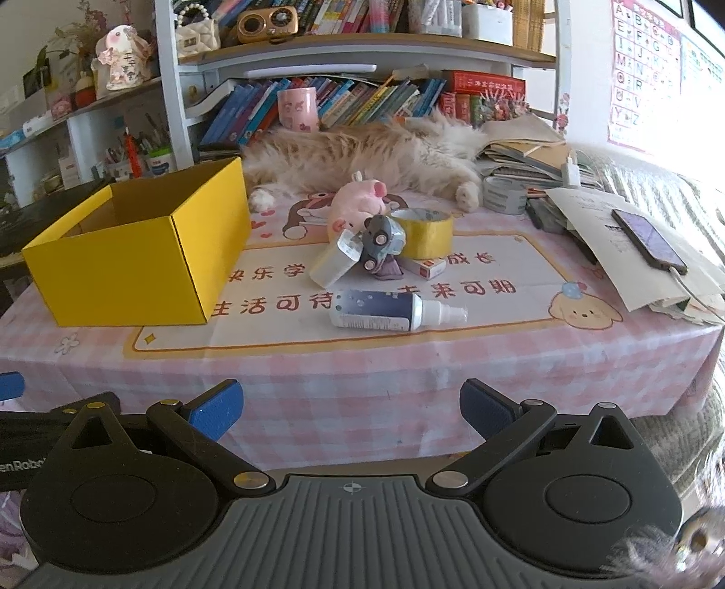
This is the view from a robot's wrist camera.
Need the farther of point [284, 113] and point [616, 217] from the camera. point [284, 113]
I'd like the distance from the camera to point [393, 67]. about 0.734 meters
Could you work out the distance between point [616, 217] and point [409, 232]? about 0.348 meters
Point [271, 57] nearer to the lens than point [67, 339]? no
